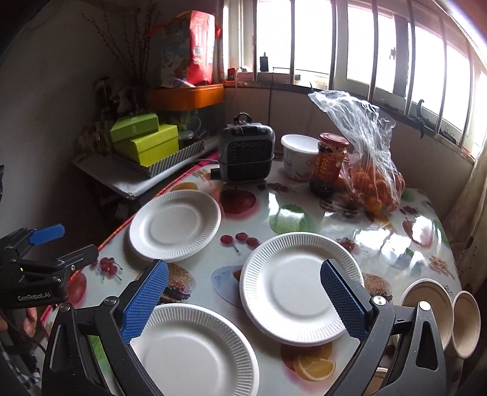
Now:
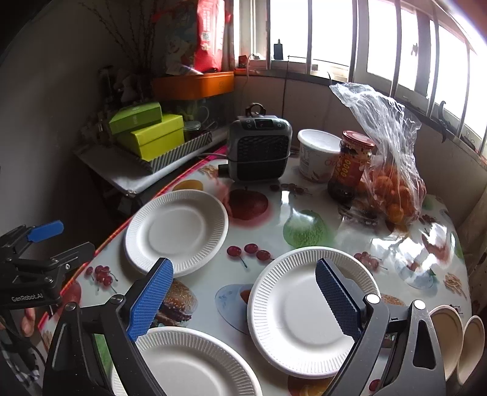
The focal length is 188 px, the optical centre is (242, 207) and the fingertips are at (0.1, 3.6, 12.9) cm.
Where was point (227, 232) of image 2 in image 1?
[220, 224]
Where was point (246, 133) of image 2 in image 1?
[234, 138]
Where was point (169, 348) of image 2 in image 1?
[171, 323]
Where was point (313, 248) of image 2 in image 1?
[295, 233]
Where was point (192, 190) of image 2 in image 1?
[189, 190]
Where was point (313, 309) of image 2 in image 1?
[300, 285]
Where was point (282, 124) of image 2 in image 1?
[265, 130]
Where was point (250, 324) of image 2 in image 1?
[243, 299]
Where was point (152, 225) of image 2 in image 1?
[153, 220]
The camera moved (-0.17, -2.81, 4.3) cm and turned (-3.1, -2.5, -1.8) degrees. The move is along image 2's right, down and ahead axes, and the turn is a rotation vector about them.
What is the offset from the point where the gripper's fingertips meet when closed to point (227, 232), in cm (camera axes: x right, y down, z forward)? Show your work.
In image 1: (220, 224)
Lens distortion: small
With the camera's turn undone = (220, 224) rotated by (3.1, 2.5, 1.8) degrees = (228, 213)
Shift in y = 213 − 232 = -19 px
Pixels from centre = 213 − 207 = 6 px
Depth = (focal length × move down − pixels from centre × move ahead) / shift = (188 × (-2.81) − 6 × 4.3) / (-19) = (-528.28 − 25.8) / (-19) = -554.08 / (-19) = 29.2 cm
Right of the camera = (x − centre x) × depth / focal length = (227 − 242) × 29.2 / 188 = -2.3 cm
Down from the camera = (y − centre y) × depth / focal length = (232 − 207) × 29.2 / 188 = 3.9 cm
From the fingertips = (right, down, depth) − fingertips = (-2.3, 3.9, 29.2) − (0.1, 3.6, 12.9) = (-2.4, 0.3, 16.3) cm
Would closing now pinch that exact spot? no
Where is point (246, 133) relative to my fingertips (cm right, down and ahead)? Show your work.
In image 1: (234, 138)
Lens distortion: small
With the camera's turn undone = (234, 138) rotated by (3.1, 2.5, 1.8) degrees = (245, 126)
Shift in y = 126 − 133 = -7 px, too small to triangulate
Estimated depth ≈ 29.2 cm
Right of the camera ≈ 0.6 cm
Down from the camera ≈ -12.1 cm
From the fingertips = (right, down, depth) − fingertips = (0.6, -12.1, 29.2) − (0.1, 3.6, 12.9) = (0.5, -15.7, 16.3) cm
Would closing now pinch that exact spot? no
